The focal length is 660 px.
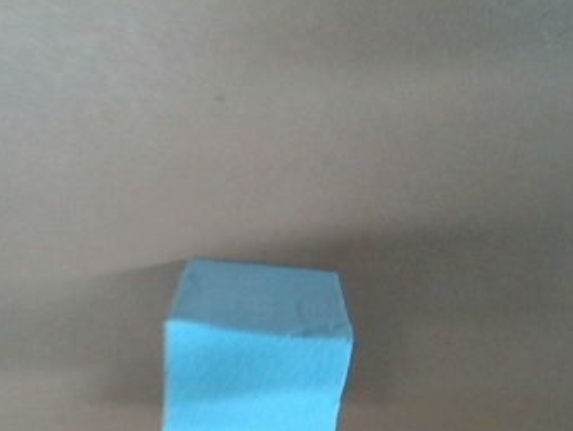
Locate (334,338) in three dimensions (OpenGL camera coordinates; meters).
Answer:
(0.015, -0.040, -0.212)

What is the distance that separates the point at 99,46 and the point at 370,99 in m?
0.10

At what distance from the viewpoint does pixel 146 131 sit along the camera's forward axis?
247 millimetres

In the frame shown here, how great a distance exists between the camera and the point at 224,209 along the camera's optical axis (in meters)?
0.26

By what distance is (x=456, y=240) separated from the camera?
261 millimetres

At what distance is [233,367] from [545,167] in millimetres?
139

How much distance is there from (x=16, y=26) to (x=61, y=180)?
57 millimetres

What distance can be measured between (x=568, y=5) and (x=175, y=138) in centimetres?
14.5

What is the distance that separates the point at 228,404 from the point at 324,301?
0.05 meters

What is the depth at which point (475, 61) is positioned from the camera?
24.4 cm

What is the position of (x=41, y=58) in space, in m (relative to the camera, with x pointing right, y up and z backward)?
(-0.089, 0.057, -0.239)

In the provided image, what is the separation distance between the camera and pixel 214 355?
212 mm

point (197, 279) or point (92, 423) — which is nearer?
point (197, 279)

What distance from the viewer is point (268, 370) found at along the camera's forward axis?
21.4 cm

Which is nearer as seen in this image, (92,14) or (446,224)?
(92,14)

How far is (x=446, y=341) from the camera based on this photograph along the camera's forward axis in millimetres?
272

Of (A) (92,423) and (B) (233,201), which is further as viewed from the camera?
(A) (92,423)

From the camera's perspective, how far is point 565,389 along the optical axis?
0.916ft

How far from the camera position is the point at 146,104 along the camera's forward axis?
244 millimetres

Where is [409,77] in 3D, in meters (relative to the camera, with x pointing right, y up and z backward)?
(0.043, 0.049, -0.244)

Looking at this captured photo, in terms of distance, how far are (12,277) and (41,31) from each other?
0.317ft
